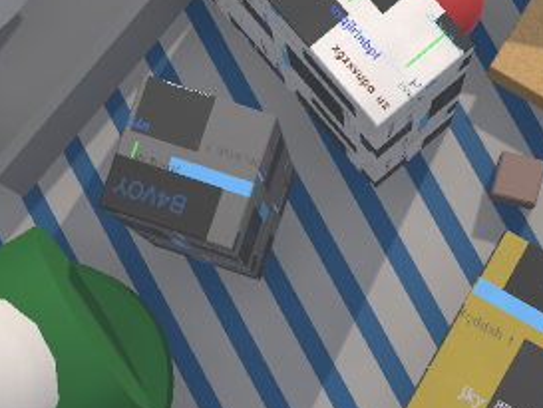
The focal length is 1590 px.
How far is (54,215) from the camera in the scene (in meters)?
0.959

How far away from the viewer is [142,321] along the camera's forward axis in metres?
0.913

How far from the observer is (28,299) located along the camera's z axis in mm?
734

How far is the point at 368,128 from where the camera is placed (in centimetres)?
76.1

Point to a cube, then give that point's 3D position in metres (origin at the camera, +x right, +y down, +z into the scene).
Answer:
(518,180), at (0.143, -0.014, 0.918)

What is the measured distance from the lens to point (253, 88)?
0.961m

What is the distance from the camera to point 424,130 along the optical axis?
2.880 feet

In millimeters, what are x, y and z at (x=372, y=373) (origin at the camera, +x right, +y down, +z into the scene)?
(60, 100, 936)

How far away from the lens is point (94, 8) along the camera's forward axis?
0.970 metres

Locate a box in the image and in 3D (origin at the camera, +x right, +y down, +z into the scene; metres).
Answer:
(199, 176), at (-0.034, -0.013, 0.750)

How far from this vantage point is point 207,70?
964 mm
